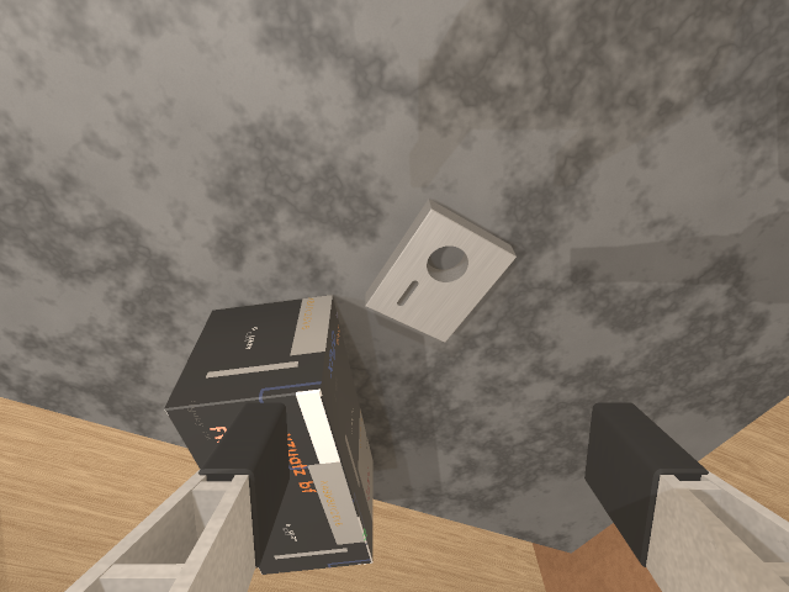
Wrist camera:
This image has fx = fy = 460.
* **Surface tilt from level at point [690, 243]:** 0°
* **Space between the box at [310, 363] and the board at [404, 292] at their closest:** 21 mm
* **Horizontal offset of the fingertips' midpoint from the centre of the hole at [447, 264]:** 61 mm
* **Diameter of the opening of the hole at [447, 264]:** 24 mm
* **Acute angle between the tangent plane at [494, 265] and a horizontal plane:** 0°
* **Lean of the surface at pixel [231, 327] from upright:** 0°
